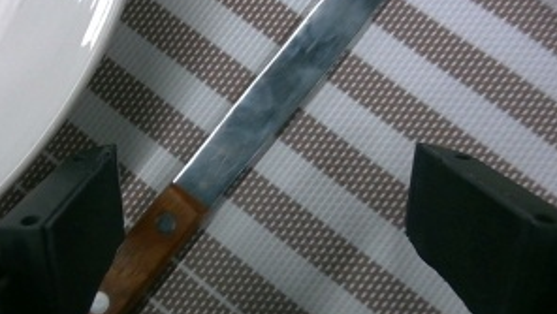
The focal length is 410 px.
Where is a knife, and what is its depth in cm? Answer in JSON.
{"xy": [303, 61], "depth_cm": 12.1}
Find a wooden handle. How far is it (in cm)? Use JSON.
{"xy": [162, 232], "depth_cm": 11.6}
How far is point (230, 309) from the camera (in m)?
0.119
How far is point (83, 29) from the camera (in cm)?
9.8
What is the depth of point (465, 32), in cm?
12.1
